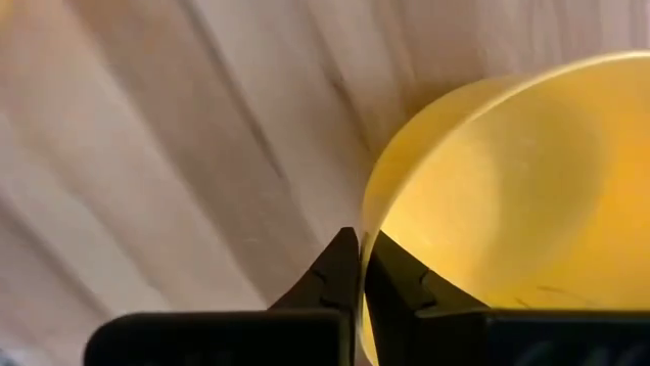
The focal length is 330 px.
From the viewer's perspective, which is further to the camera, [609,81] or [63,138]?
[63,138]

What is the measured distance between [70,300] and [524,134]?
0.248 metres

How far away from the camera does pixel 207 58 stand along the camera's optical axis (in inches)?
4.98

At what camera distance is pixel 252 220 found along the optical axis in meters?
0.155

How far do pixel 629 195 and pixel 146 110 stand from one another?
192mm

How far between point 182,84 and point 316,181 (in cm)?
6.6

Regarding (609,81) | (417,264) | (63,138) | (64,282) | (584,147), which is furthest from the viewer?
(64,282)

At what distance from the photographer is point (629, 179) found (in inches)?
4.74

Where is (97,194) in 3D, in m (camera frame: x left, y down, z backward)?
(0.108, 0.006, -0.158)

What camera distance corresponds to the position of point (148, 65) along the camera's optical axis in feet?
0.425

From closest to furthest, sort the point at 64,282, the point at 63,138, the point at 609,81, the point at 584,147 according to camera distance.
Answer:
the point at 609,81
the point at 584,147
the point at 63,138
the point at 64,282

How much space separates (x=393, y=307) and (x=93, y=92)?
144 mm

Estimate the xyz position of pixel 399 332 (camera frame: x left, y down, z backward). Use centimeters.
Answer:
(-1.5, 2.9, -6.5)

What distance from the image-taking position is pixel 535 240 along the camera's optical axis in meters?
0.141

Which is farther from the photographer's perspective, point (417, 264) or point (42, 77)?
point (42, 77)

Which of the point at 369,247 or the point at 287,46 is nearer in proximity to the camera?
the point at 369,247

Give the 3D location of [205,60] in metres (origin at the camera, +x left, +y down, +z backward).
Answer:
(0.046, -0.047, -0.127)

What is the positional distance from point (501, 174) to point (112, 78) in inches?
6.35

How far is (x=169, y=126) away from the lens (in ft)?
0.457

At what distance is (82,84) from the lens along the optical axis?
0.135 meters

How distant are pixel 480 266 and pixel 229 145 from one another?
0.123 metres

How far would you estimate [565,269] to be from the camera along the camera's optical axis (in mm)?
136

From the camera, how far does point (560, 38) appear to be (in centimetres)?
11.2
